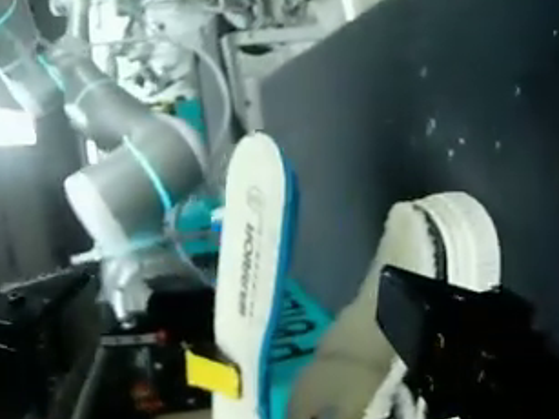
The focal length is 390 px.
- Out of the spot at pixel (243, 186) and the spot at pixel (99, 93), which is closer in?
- the spot at pixel (243, 186)
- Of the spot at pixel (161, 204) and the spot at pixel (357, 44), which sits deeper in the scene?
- the spot at pixel (161, 204)
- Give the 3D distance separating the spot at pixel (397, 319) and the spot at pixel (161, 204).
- roughly 37.2 cm
